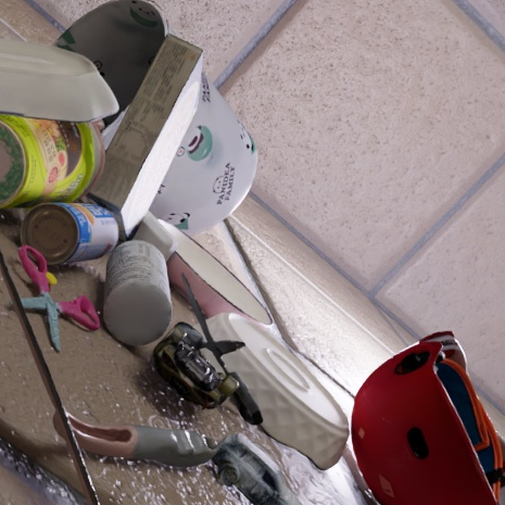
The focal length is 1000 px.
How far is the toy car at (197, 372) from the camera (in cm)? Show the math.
Edge pixels: (163, 337), (226, 400)
Real span ≈ 7.4 cm
Apparent span = √((226 - 163)² + (400 - 337)²) = 89 px
Depth = focal length × real span / apparent span = 1000 × 7.4 / 89 = 83.1 cm
